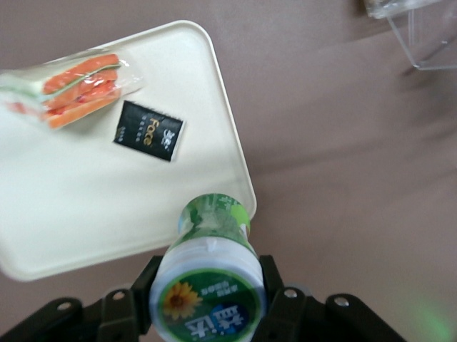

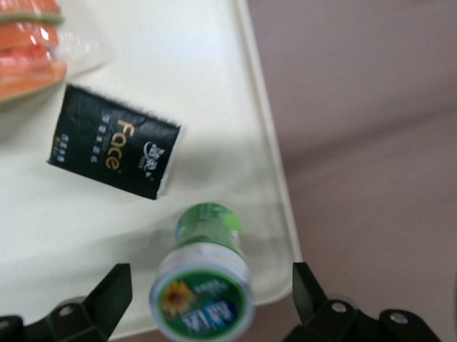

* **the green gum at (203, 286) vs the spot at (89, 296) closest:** the spot at (89, 296)
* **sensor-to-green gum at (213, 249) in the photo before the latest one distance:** 4.6 inches
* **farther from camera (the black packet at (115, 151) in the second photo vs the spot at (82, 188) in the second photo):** the spot at (82, 188) in the second photo
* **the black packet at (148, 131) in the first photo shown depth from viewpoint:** 12.6 inches
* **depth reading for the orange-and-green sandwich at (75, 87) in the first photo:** 10.9 inches
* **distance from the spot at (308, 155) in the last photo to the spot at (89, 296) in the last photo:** 6.5 inches
